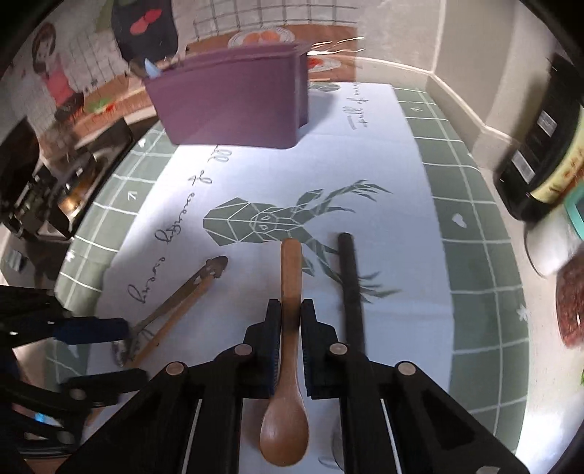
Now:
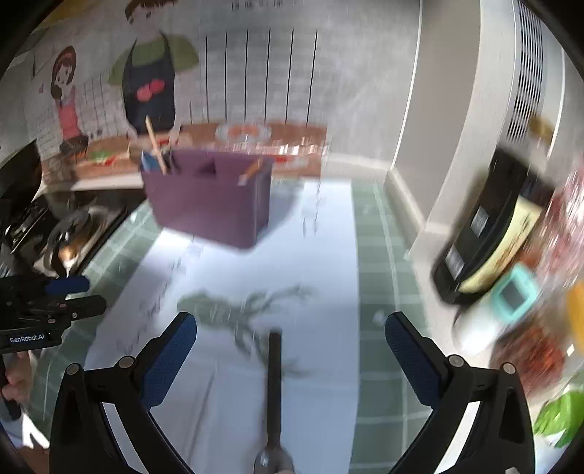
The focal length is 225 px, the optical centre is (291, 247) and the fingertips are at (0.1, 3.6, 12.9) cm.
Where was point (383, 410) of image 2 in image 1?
[479, 336]
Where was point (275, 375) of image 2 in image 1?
[352, 297]
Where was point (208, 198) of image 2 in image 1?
[233, 86]
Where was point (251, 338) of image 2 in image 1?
[312, 250]
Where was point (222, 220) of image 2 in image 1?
[254, 115]
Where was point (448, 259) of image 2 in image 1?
[514, 166]
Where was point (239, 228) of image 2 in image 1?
[276, 121]
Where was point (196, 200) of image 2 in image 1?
[217, 96]
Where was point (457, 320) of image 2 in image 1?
[527, 236]
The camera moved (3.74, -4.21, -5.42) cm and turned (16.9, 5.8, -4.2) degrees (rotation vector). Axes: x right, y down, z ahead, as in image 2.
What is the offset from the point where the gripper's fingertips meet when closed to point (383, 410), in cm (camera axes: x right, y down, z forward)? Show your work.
Match in image 1: (479, 336)
Lens distortion: too large to triangulate
Depth by eye ≈ 15.7 cm
Right of the camera ≈ 8.7 cm
Down from the camera ≈ 15.3 cm
From the fingertips = (right, down, depth) - fingertips = (8.7, 15.3, 15.7) - (0.1, 3.6, 12.9) = (8.6, 11.7, 2.8) cm
Between the fingers? no
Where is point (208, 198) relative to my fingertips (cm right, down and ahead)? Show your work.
Match in image 1: (233, 86)
Lens distortion: too large to triangulate
Depth by eye ≈ 25.2 cm
Right of the camera ≈ -10.0 cm
Down from the camera ≈ -5.9 cm
From the fingertips = (right, down, depth) - fingertips = (-10.0, -5.9, 25.2) - (0.1, 3.6, 12.9) = (-10.1, -9.5, 12.3) cm
Between the fingers? no
